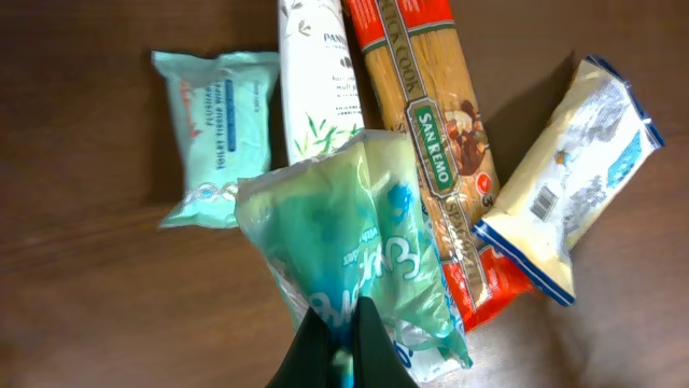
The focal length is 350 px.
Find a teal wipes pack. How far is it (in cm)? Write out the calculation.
Location: (221, 86)
Endpoints: (215, 58), (215, 227)
Apparent size = 227 - 58 = 169 px
Real size ≈ 12.3 cm
Depth = focal length * real size / apparent size = 350 * 12.3 / 169 = 25.5 cm
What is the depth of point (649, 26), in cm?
39.0
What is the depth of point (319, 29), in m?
0.234
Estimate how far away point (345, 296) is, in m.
0.087
